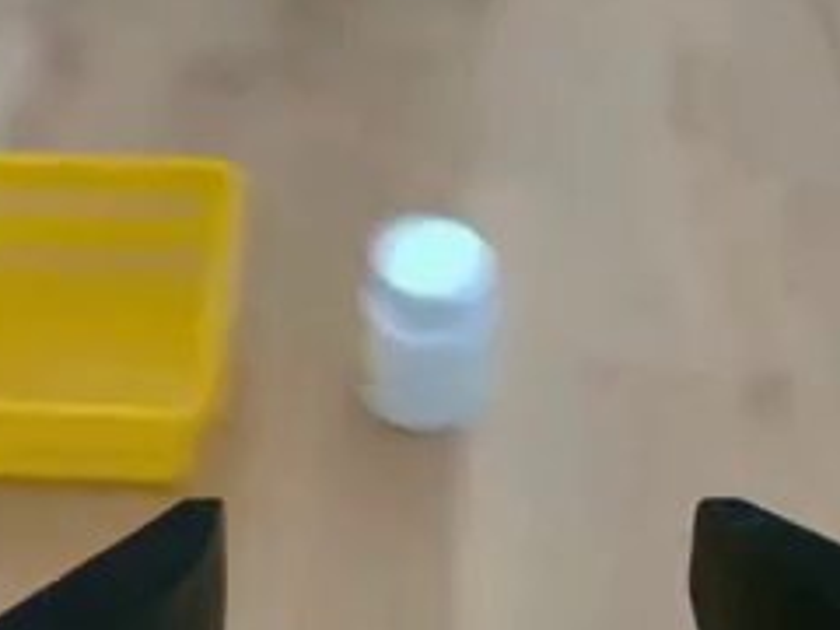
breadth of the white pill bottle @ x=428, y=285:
42 millimeters
